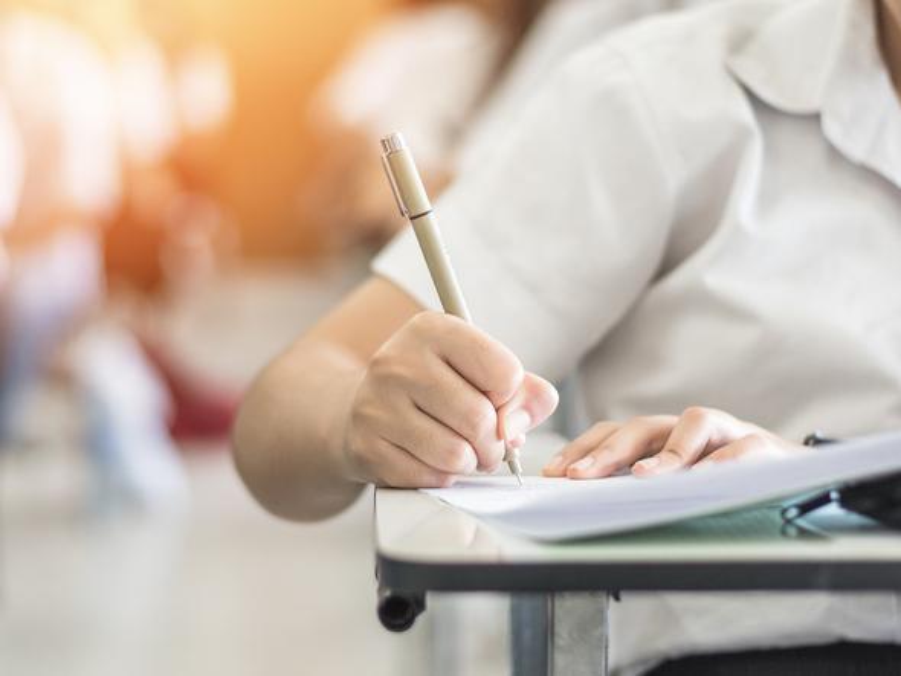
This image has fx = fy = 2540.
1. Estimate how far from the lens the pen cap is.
Approximately 100.5 cm.
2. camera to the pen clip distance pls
Approximately 101.0 cm.
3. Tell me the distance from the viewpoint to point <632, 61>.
Approximately 121.3 cm.
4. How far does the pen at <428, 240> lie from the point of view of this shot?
Approximately 101.9 cm.
